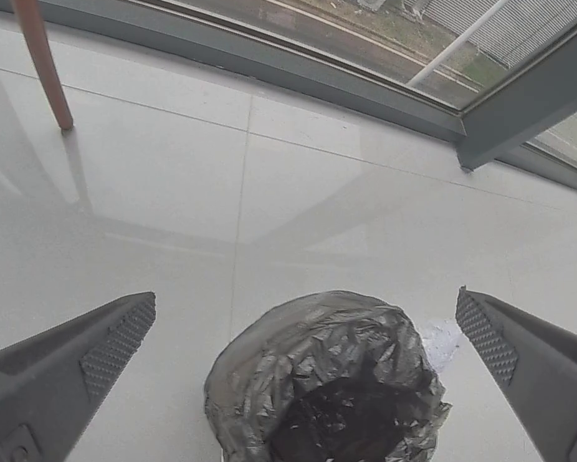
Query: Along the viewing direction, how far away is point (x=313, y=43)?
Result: 643 mm
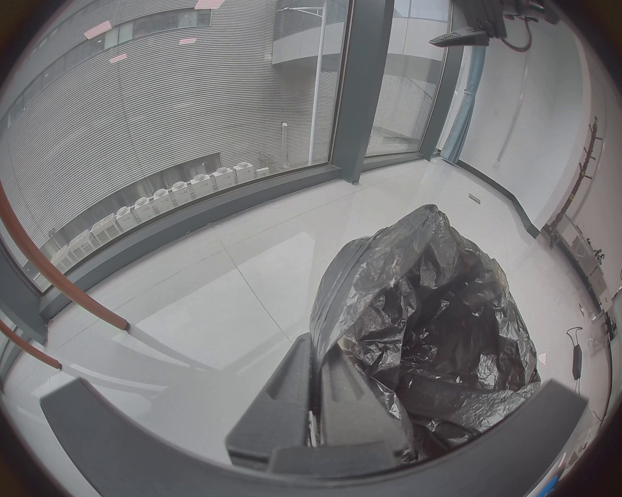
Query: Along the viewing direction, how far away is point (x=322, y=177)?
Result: 753 mm
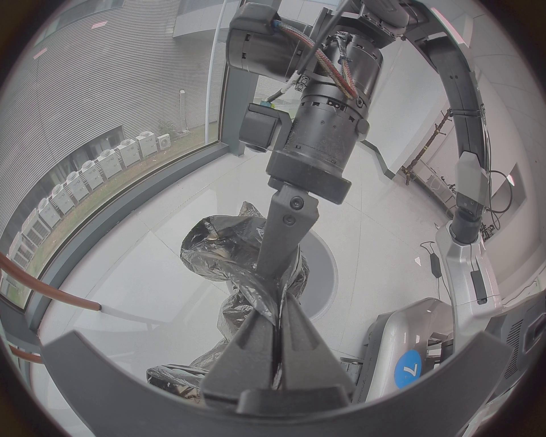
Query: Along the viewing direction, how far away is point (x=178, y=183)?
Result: 625 mm
